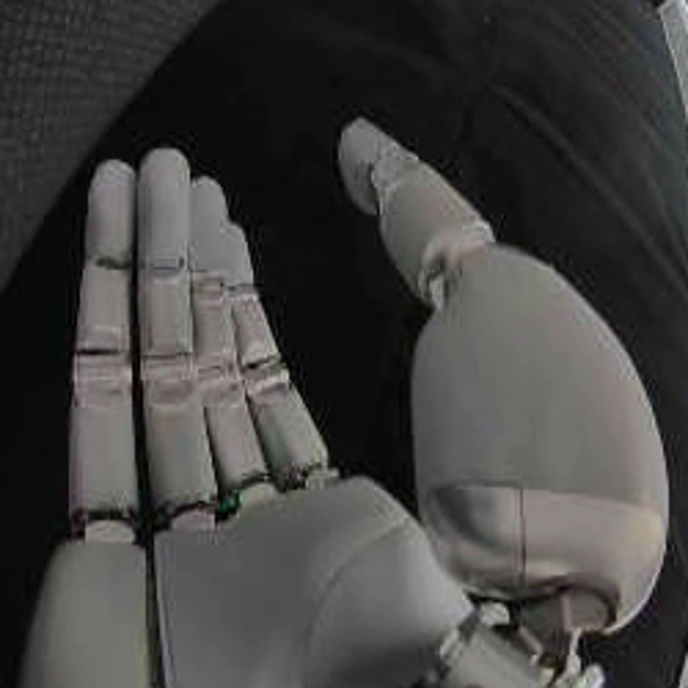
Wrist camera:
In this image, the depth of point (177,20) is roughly 252 millimetres.
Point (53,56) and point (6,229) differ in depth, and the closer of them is point (53,56).
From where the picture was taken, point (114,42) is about 193 millimetres away.
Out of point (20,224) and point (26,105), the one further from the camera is point (20,224).
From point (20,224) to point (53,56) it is 97 millimetres.
